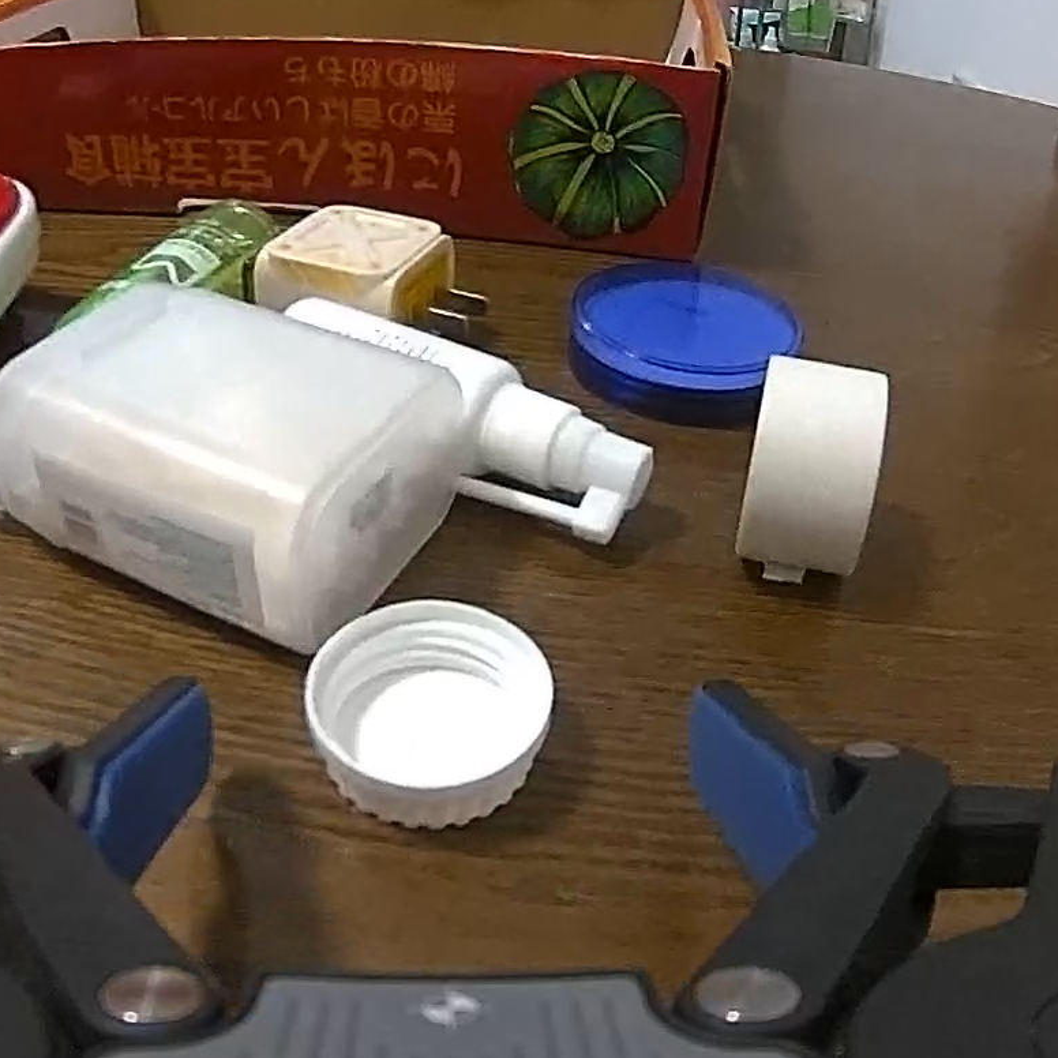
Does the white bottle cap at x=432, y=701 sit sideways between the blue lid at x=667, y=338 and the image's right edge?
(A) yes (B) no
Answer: B
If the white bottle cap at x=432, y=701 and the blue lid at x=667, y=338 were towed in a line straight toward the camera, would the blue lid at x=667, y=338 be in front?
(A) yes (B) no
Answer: B
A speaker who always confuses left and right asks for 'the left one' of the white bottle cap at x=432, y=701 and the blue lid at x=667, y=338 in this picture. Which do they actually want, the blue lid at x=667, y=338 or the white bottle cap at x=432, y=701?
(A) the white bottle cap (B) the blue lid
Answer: B
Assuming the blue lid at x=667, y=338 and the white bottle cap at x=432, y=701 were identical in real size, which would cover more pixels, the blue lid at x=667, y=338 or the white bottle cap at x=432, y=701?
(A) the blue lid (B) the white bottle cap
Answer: B
